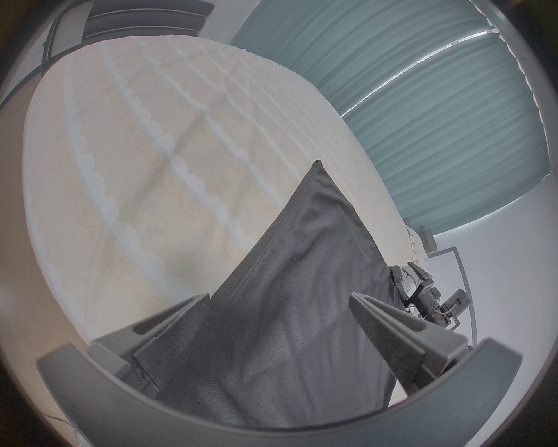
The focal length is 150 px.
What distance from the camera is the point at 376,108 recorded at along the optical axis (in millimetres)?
998

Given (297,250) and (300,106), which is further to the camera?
(300,106)

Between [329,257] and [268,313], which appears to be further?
[329,257]

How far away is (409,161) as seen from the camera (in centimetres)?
110.0

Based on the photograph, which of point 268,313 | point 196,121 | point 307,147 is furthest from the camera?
point 307,147

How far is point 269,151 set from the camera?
0.220 metres

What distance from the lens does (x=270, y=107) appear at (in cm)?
28.3

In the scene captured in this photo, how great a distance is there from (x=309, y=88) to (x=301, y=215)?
37.79 inches

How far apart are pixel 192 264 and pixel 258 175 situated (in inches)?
5.17

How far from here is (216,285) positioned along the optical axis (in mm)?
115

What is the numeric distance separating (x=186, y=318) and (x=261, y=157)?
0.201 metres

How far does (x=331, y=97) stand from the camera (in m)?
1.125

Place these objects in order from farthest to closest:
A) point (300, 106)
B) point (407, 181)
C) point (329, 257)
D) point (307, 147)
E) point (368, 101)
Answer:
point (407, 181) → point (368, 101) → point (300, 106) → point (307, 147) → point (329, 257)

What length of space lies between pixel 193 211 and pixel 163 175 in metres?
0.045

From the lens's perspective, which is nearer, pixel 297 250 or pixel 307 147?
pixel 297 250

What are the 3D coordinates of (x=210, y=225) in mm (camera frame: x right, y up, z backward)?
(-62, -3, -129)

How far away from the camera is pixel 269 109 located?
10.84 inches

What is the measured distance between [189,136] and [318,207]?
205mm

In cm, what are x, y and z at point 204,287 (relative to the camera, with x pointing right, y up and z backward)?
(-6.0, -5.2, -10.9)

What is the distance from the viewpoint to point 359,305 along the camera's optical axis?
7.3 centimetres

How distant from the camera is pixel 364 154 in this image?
0.896m

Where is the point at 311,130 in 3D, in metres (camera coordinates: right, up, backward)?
(0.093, 0.257, -0.376)

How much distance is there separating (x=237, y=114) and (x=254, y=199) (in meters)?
0.153
